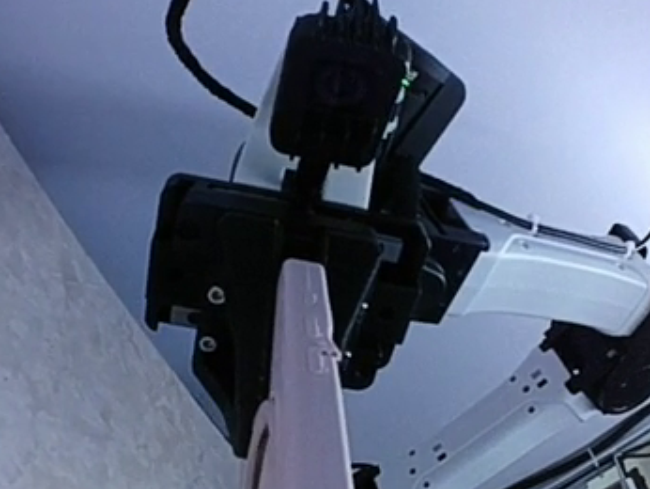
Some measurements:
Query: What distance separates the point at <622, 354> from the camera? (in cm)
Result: 45.8
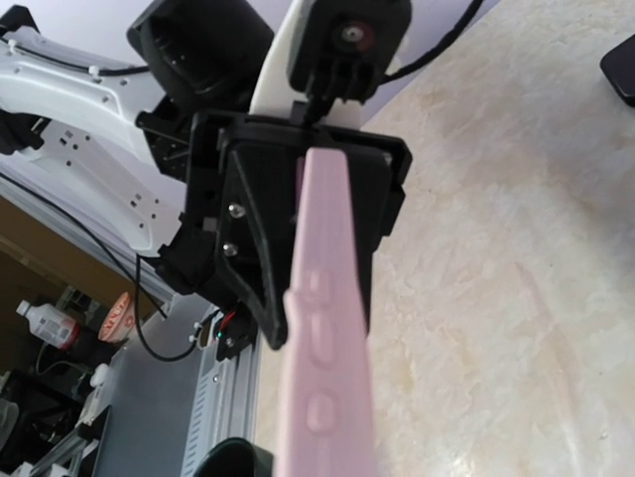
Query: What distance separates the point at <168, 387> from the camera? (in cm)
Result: 70.5
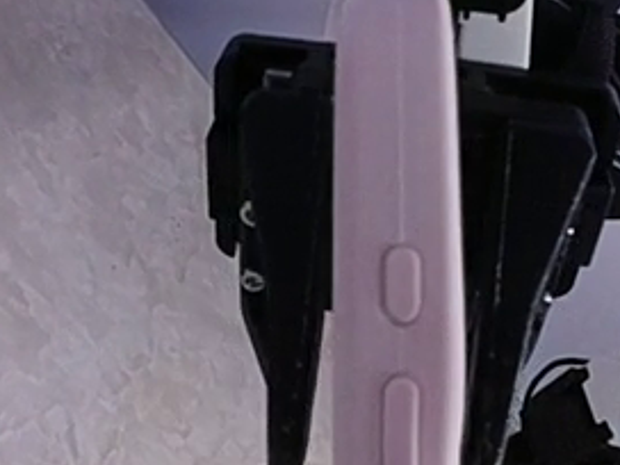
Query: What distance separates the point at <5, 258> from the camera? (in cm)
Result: 37.8
